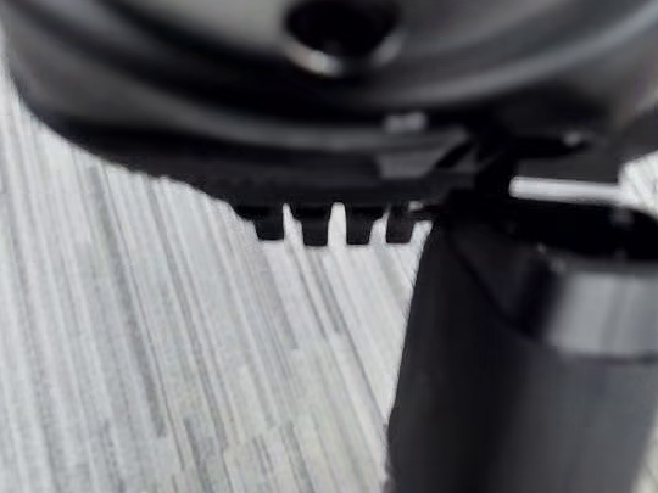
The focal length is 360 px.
| the spot at (417, 388)/the spot at (191, 208) closer to camera | The spot at (417, 388) |
| the spot at (307, 409) depth from viewpoint | 55 centimetres |
| farther from lens, the spot at (151, 255) or the spot at (602, 197) | The spot at (151, 255) |
| dist the spot at (417, 388) to the spot at (3, 101) | 87 centimetres |
| the spot at (425, 304) depth estimate | 6 centimetres |
